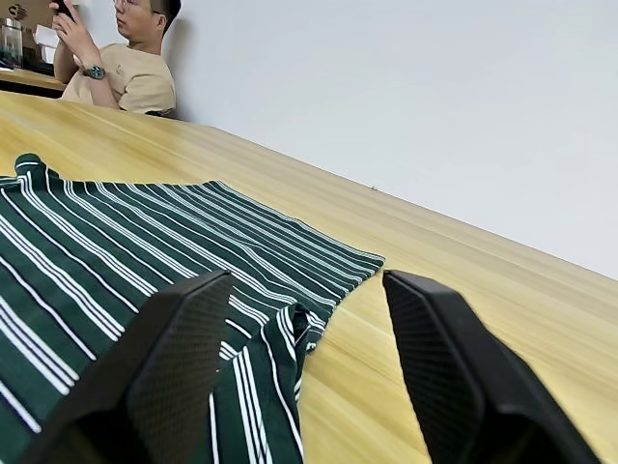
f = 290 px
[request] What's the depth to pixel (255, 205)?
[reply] It's 439 mm away.
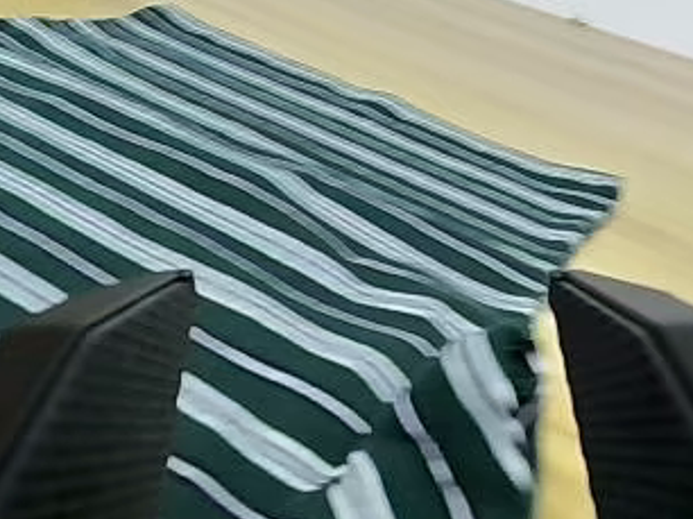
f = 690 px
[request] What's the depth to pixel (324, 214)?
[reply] It's 256 mm away.
